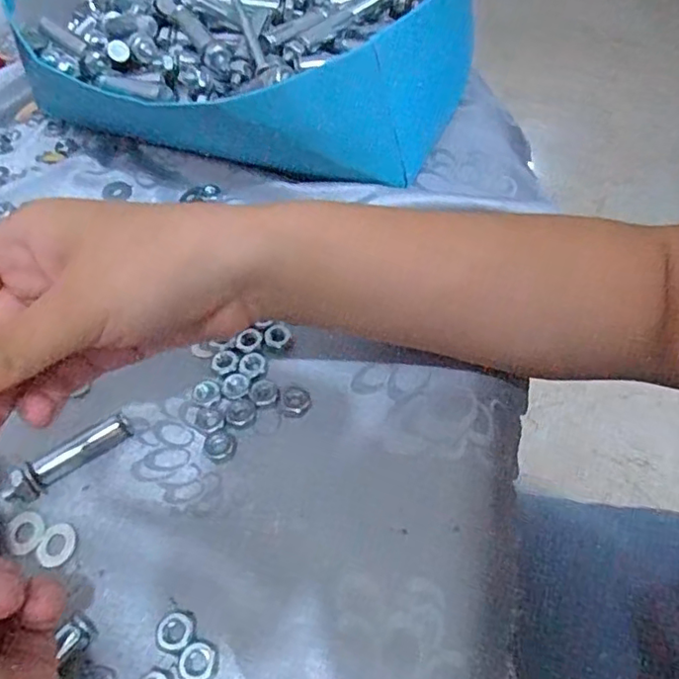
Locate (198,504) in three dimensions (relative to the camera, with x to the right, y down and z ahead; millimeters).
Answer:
(-60, 69, 258)

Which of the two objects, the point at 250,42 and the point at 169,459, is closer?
the point at 169,459

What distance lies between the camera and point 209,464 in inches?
10.53

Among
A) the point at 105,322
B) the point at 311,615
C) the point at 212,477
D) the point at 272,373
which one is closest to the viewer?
the point at 105,322

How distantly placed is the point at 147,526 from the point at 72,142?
283mm

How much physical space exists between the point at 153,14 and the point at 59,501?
0.882 feet

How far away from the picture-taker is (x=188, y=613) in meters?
0.233

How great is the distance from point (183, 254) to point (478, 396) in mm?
155

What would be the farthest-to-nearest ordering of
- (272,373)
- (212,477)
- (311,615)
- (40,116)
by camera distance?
(40,116), (272,373), (212,477), (311,615)

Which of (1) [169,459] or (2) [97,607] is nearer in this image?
(2) [97,607]

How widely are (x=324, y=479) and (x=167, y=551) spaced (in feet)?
0.227

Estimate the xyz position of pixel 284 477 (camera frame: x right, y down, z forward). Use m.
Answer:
(-0.024, 0.059, 0.263)

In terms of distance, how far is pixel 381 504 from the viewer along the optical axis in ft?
0.838

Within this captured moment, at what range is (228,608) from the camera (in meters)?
0.234

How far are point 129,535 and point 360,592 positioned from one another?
0.318 feet

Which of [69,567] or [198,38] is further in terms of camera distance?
[198,38]

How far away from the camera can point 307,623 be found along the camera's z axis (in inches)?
9.04

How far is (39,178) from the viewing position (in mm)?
383

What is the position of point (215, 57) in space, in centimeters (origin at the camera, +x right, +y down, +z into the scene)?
(-6.7, -15.2, 30.9)

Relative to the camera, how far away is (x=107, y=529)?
253 mm

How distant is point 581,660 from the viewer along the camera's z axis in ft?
1.263

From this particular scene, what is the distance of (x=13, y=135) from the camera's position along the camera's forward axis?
0.416m

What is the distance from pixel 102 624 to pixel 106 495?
50 mm
